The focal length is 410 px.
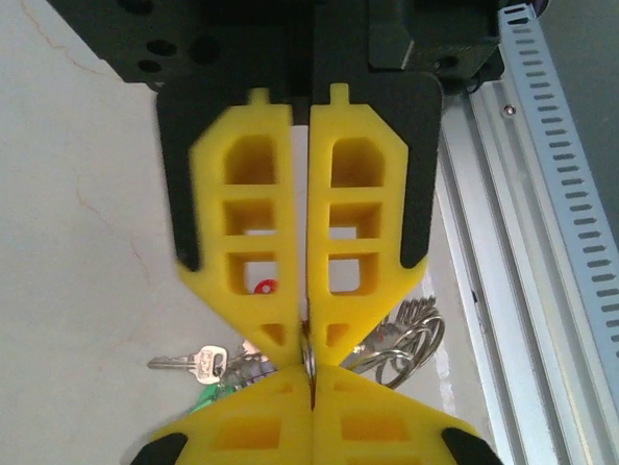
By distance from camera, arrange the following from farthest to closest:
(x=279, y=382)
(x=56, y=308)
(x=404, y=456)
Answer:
(x=56, y=308) → (x=279, y=382) → (x=404, y=456)

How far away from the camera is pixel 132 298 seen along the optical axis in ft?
0.931

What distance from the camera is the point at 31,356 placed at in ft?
0.891

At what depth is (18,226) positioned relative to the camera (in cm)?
29.4

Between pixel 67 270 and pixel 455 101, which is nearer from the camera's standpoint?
pixel 67 270

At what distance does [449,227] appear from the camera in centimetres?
30.6

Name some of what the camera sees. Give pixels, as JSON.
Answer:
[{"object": "keyring", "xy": [407, 337]}]

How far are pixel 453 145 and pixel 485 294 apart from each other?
11.8 cm

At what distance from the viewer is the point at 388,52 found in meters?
0.079

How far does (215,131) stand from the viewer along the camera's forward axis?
8.2 cm

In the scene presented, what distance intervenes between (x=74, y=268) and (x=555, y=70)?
415mm

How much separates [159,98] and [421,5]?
6.1 cm

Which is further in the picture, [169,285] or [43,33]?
[43,33]

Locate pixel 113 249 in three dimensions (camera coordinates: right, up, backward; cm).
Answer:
(-14.1, -1.2, -29.2)

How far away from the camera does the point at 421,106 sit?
0.267 feet

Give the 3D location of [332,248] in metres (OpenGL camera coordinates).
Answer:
(0.005, -0.003, -0.087)

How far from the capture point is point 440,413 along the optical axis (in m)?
0.068

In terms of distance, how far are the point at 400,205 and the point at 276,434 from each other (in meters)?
0.050
